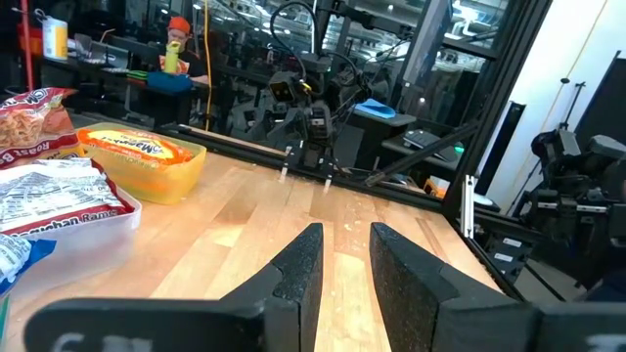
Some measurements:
Prompt: remaining gripper advance to the blue noodle packet? Use a full sentence.
Response: Along where the gripper points, the separation between its tips and the blue noodle packet is 0.080 m.

Prompt: If I wanted my jaws lined up with the blue noodle packet, how far would I slide sideways? Use a full sentence.
Response: Measured left/right from the fingertips, the blue noodle packet sits 0.203 m to the left.

